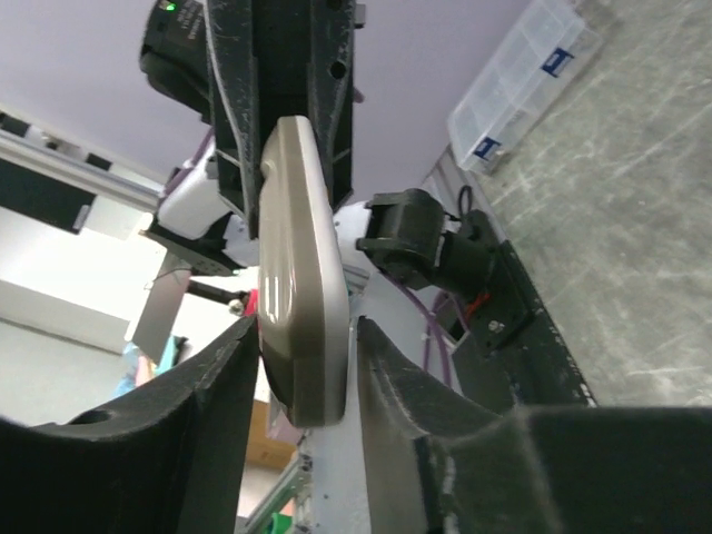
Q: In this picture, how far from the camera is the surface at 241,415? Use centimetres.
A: 11.8
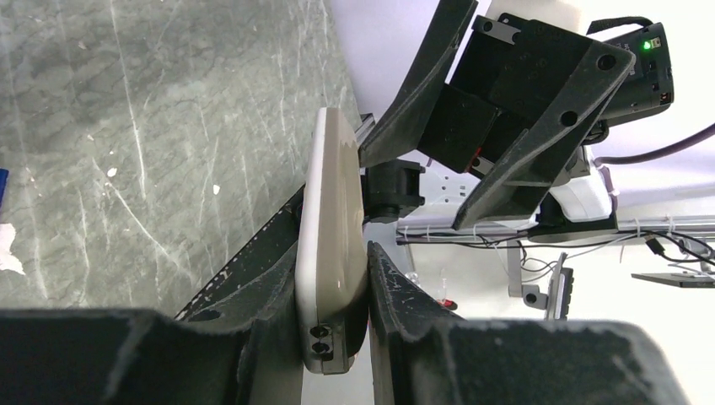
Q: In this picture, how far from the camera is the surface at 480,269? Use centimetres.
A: 110.0
